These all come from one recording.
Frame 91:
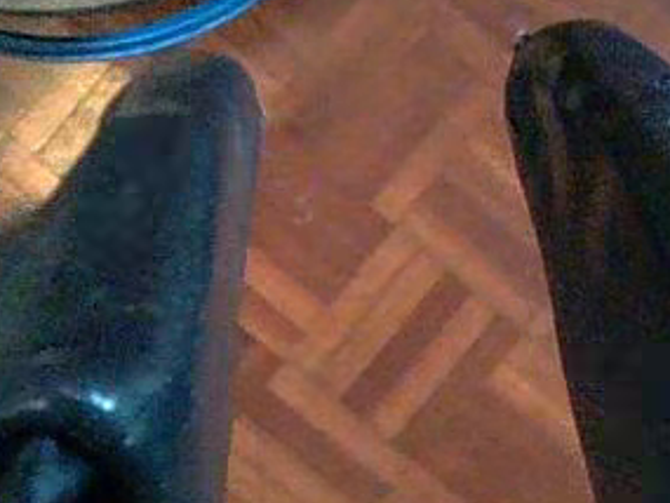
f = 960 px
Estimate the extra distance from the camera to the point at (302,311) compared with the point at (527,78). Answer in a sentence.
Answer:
The additional distance from the camera to the point at (302,311), beyond the point at (527,78), is 58.5 cm.
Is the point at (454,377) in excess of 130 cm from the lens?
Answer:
nope
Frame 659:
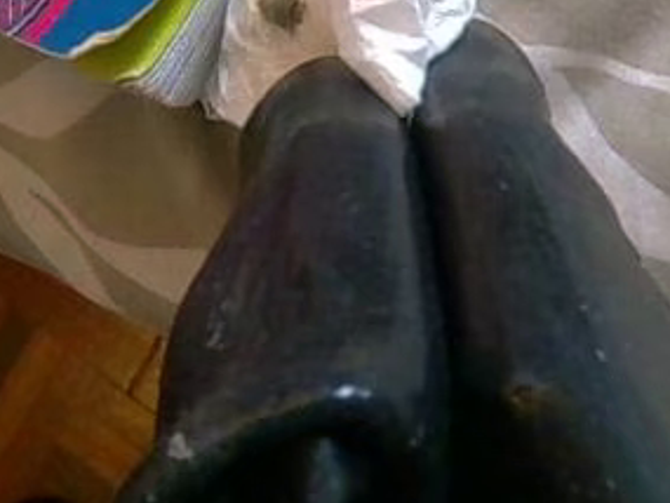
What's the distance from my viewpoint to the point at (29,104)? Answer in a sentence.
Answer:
The point at (29,104) has a depth from the camera of 14.9 cm.
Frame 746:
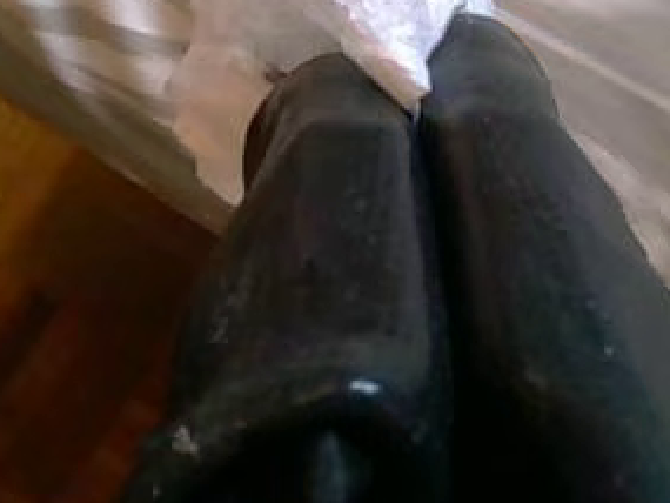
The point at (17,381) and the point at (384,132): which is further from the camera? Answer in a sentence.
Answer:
Between the point at (17,381) and the point at (384,132), the more distant from the lens is the point at (17,381).
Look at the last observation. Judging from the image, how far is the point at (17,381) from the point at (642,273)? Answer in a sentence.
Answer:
Measured in 3D, the distance from the point at (17,381) to the point at (642,273) is 69.7 cm.
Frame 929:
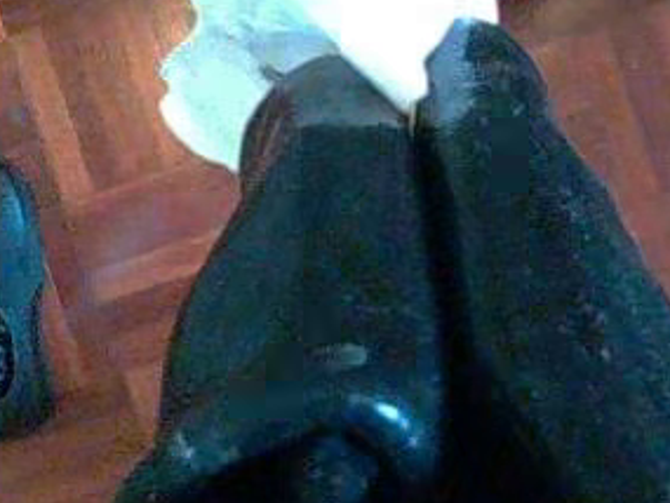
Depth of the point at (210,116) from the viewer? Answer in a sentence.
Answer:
The camera's distance to the point at (210,116) comes out to 9.8 cm.
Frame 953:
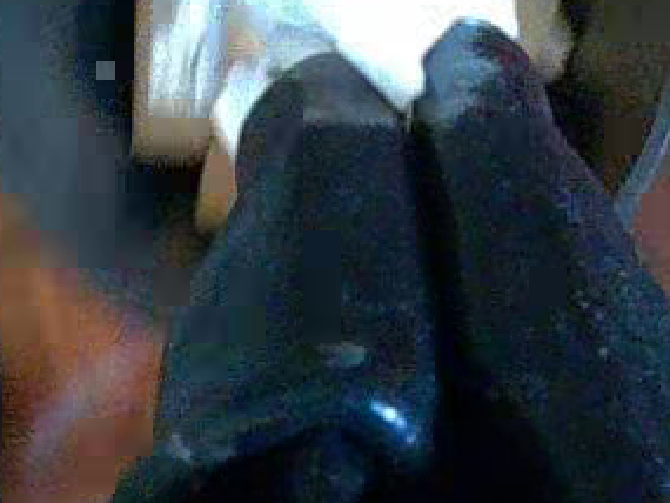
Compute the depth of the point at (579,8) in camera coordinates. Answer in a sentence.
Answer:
The point at (579,8) sits 42.2 cm from the camera.
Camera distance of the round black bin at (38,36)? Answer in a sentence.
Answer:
The range from the camera to the round black bin at (38,36) is 41.1 cm.
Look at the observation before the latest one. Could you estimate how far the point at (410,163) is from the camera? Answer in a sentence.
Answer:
The range from the camera to the point at (410,163) is 6.8 cm.
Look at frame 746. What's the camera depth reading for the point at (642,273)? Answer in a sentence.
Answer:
The point at (642,273) appears at a camera distance of 6.2 cm.
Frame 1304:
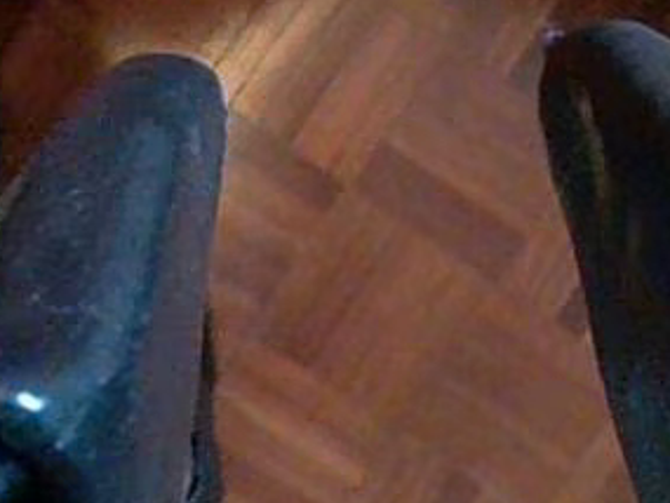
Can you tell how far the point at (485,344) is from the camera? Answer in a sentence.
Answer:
The camera is separated from the point at (485,344) by 65.5 cm.
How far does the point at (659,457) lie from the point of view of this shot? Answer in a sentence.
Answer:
The point at (659,457) sits 7.4 cm from the camera.
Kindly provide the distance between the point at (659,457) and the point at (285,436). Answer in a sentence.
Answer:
Between the point at (659,457) and the point at (285,436), the distance is 60.6 cm.
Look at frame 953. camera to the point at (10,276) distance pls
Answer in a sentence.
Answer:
The estimated depth of the point at (10,276) from the camera is 67.2 cm.
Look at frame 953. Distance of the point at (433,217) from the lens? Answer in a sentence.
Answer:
The camera sees the point at (433,217) at a depth of 6.4 cm.
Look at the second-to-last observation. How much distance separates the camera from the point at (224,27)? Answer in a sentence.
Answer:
The camera is separated from the point at (224,27) by 47.2 cm.
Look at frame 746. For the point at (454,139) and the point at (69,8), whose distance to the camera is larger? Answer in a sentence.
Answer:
Between the point at (454,139) and the point at (69,8), the one lying at greater depth is the point at (69,8).
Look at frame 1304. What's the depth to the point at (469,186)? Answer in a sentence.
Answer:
Looking through the camera, the point at (469,186) is about 63.6 cm away.
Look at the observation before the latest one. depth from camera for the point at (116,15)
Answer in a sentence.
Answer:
Seen from the camera, the point at (116,15) lies at a depth of 47.0 cm.
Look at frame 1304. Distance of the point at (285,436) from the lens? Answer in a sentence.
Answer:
Measured from the camera, the point at (285,436) is 66.7 cm away.
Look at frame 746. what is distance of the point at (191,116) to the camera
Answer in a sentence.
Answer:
In camera coordinates, the point at (191,116) has a depth of 11.3 cm.
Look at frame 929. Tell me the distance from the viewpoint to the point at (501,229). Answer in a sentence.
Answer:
The depth of the point at (501,229) is 6.1 cm.
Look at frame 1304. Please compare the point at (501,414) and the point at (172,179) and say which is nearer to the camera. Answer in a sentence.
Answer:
Between the point at (501,414) and the point at (172,179), the lens is nearest to the point at (172,179).
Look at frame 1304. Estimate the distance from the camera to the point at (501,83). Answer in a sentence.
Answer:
Looking through the camera, the point at (501,83) is about 62.4 cm away.
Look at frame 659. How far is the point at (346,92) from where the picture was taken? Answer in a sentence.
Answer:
The point at (346,92) sits 8.3 cm from the camera.
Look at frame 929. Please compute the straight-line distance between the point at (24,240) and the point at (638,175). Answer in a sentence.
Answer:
The Euclidean distance from the point at (24,240) to the point at (638,175) measures 41.9 cm.
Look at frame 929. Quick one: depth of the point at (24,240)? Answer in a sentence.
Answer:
The point at (24,240) is at a depth of 65.4 cm.
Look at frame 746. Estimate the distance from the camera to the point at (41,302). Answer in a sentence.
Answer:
Measured from the camera, the point at (41,302) is 70.1 cm away.
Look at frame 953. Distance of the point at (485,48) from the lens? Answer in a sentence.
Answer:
The distance between the lens and the point at (485,48) is 8.0 cm.
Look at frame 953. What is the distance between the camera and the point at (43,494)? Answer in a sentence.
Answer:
The point at (43,494) lies at roughly 68.1 cm from the camera.
